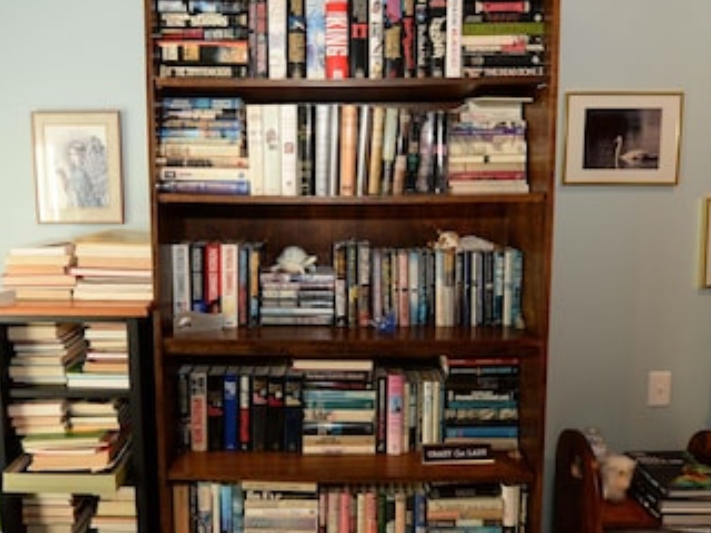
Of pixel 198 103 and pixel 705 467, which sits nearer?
pixel 198 103

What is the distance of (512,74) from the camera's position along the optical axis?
4.87ft

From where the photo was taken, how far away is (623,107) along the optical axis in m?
1.86

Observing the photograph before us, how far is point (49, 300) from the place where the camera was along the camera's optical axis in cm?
155

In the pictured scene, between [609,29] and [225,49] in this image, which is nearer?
[225,49]

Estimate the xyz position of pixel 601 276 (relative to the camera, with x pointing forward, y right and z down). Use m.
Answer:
(1.96, 0.80, 0.02)

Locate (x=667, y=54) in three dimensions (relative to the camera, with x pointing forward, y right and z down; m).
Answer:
(1.85, 0.97, -0.67)

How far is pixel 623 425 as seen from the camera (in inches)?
80.6

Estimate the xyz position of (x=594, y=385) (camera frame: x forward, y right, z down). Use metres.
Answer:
(2.02, 0.79, 0.39)

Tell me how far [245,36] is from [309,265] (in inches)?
26.1

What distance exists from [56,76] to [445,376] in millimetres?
1539

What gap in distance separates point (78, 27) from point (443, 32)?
3.79 ft

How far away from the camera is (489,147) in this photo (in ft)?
5.22

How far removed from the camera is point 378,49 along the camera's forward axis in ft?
4.88

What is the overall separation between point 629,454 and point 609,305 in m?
0.47

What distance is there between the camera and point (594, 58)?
1.84 metres

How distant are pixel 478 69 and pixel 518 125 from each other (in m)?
0.21

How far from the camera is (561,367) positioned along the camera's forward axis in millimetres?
2003

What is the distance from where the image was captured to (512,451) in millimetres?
1746

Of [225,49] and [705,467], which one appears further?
[705,467]

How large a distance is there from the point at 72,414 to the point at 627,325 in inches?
69.4
